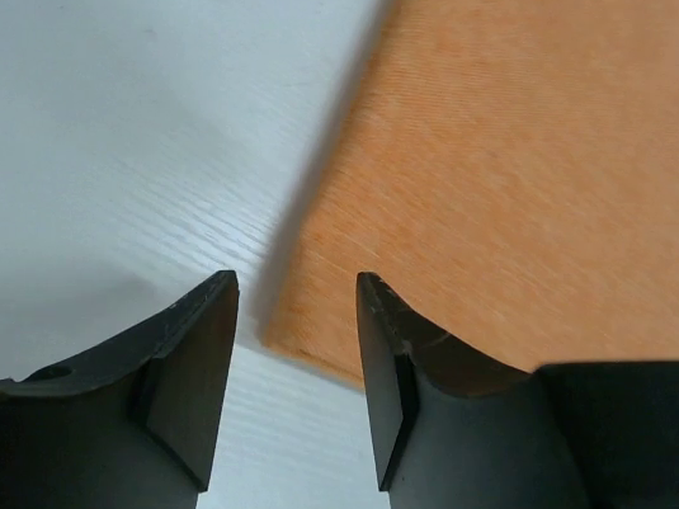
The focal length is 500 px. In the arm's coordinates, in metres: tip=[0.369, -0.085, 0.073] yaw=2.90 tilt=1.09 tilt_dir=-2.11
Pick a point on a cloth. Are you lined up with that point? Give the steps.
Cloth: at (527, 177)
Where the gripper would land if lowered vertically: (234, 286)
Offset right in the picture ≈ 0.171 m
Offset up in the picture ≈ 0.062 m
Picture right, in the arm's axes = (cos(yaw), sin(yaw)) = (cos(2.90), sin(2.90)) = (-0.971, 0.239)
Picture up, in the arm's axes = (-sin(yaw), cos(yaw)) = (-0.239, -0.971)
Move = offset right * picture right + offset up * picture up = 0.171 * (-0.971, 0.239) + 0.062 * (-0.239, -0.971) = (-0.181, -0.019) m
Target = tip + move = (0.369, -0.085) + (-0.181, -0.019) = (0.188, -0.104) m
Distance to move = sqrt((-0.181)^2 + (-0.019)^2) = 0.182 m
Lined up (within 0.02 m)? 0.182 >= 0.02, so no
